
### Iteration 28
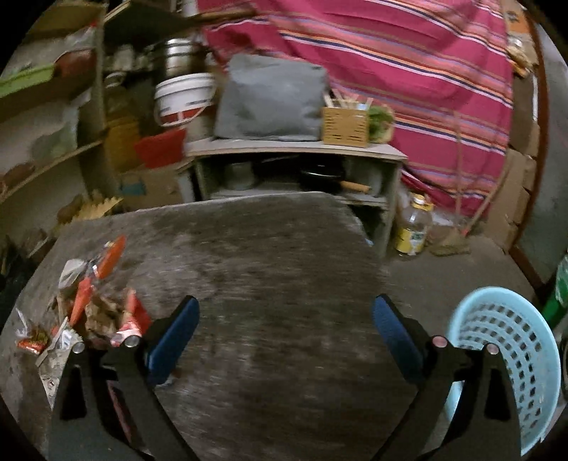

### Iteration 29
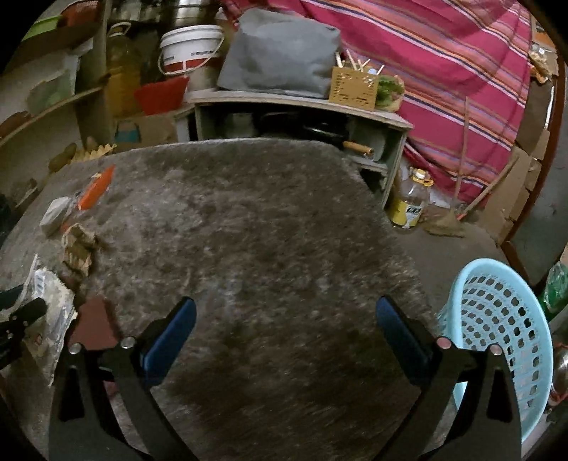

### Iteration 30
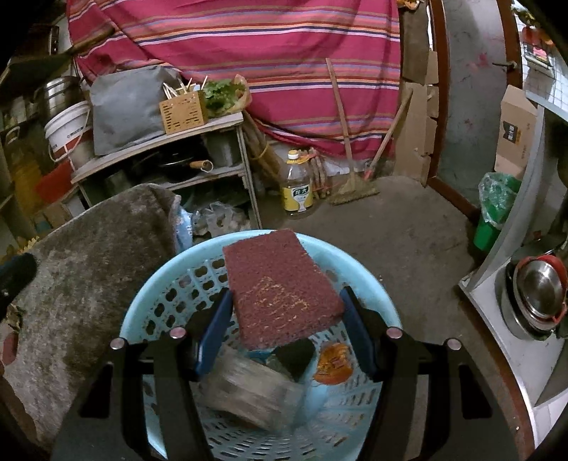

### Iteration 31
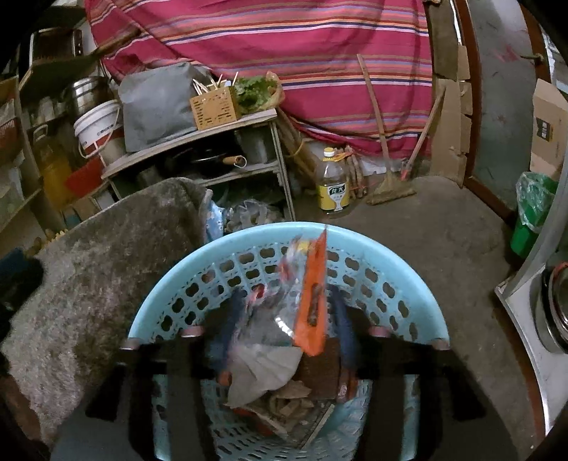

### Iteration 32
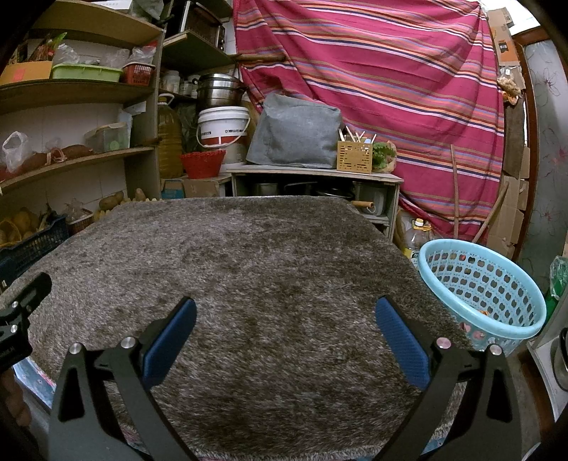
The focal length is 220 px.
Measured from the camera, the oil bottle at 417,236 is 102 centimetres away.
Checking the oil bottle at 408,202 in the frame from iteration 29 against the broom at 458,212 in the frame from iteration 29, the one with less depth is the oil bottle.
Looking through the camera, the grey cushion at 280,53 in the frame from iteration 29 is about 55 centimetres away.
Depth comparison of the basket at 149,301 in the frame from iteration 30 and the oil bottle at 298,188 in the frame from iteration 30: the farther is the oil bottle.
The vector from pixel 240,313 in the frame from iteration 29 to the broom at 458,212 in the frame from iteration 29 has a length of 147 centimetres.
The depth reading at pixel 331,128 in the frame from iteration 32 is 86 centimetres.
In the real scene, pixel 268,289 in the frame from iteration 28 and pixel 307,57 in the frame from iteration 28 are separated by 103 centimetres, point to point.
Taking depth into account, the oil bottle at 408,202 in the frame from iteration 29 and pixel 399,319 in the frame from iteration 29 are 100 centimetres apart.
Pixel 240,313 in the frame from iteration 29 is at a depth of 15 centimetres.
